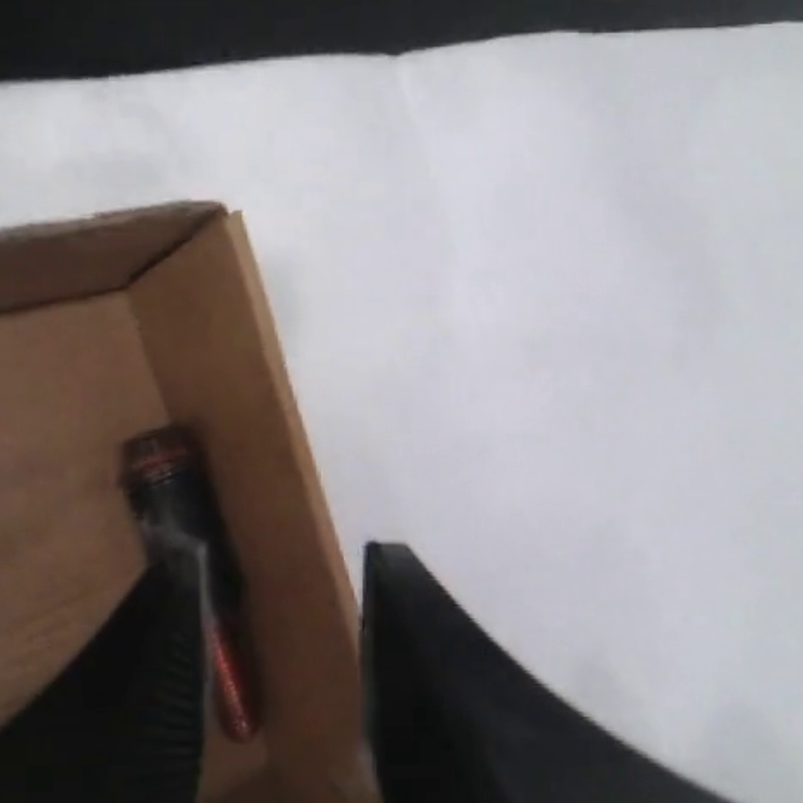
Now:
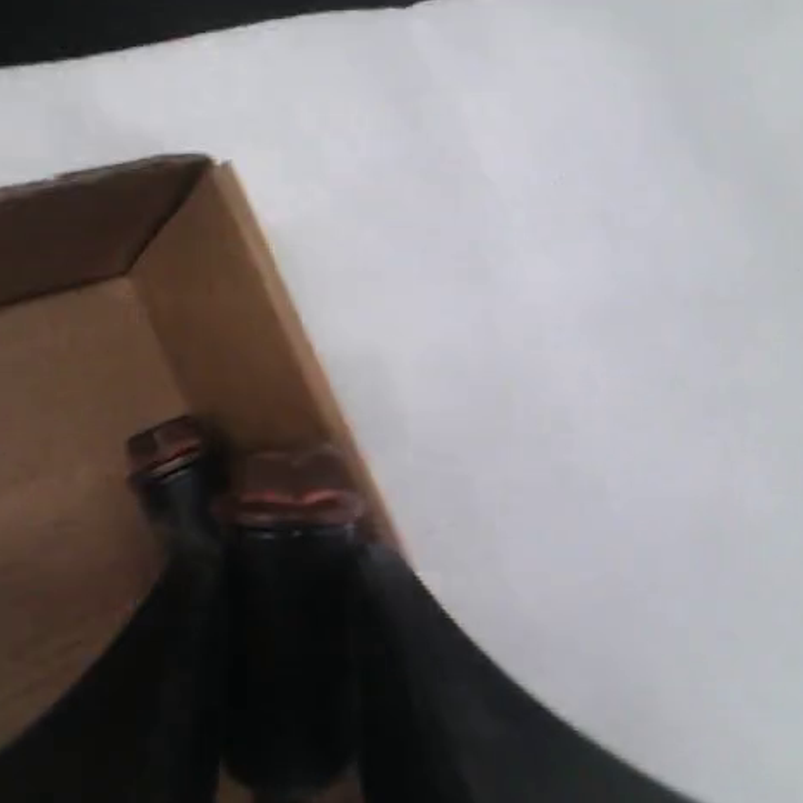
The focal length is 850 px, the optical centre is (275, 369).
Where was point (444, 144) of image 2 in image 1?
[421, 192]
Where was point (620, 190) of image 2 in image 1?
[570, 249]
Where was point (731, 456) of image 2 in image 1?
[642, 499]
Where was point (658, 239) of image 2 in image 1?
[599, 296]
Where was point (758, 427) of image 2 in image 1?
[668, 474]
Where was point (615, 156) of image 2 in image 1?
[569, 216]
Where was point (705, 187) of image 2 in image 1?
[643, 251]
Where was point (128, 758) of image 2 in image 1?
on the gripper
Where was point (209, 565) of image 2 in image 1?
on the gripper
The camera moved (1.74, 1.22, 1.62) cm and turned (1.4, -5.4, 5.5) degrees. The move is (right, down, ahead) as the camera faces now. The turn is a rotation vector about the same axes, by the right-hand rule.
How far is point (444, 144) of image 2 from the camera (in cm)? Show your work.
Match in image 1: (421, 192)
Lens distortion: small
Corrected for the turn = (421, 192) rotated by (-1.4, 5.4, -5.5) degrees = (487, 193)
Parallax in y = 193 - 144 = 49 px
Pixels from centre = 193 - 369 = -176 px
Depth = (focal length * move down - pixels from centre * move ahead) / parallax = (850 * 1.22 - (-176) * 1.62) / 49 = (1037 - (-285.12)) / 49 = 1322.12 / 49 = 27.0 cm
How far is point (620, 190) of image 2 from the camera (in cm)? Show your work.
Match in image 1: (570, 249)
Lens distortion: small
Corrected for the turn = (570, 249) rotated by (-1.4, 5.4, -5.5) degrees = (649, 233)
Parallax in y = 233 - 190 = 43 px
Pixels from centre = 233 - 369 = -136 px
Depth = (focal length * move down - pixels from centre * move ahead) / parallax = (850 * 1.22 - (-136) * 1.62) / 43 = (1037 - (-220.32)) / 43 = 1257.32 / 43 = 29.2 cm
